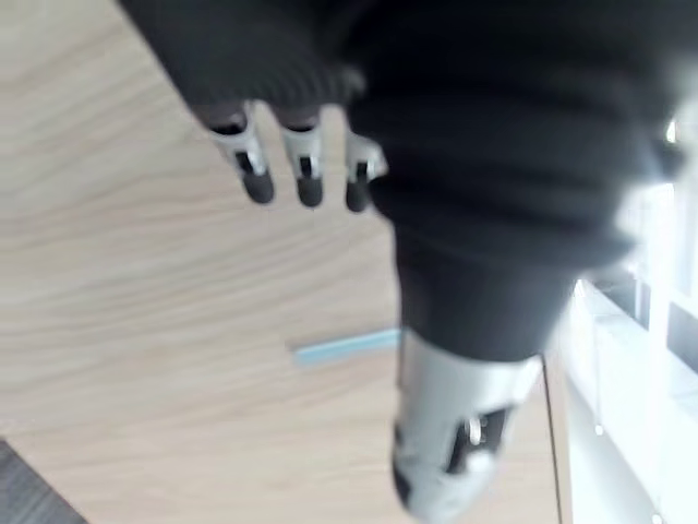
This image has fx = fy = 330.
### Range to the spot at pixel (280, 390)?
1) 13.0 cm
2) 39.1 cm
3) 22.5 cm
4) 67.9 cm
2

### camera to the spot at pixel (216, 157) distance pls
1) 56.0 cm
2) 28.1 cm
2

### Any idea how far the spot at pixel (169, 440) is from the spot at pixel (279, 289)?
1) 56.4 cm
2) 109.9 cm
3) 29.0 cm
3

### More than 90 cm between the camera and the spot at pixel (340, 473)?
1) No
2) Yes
1

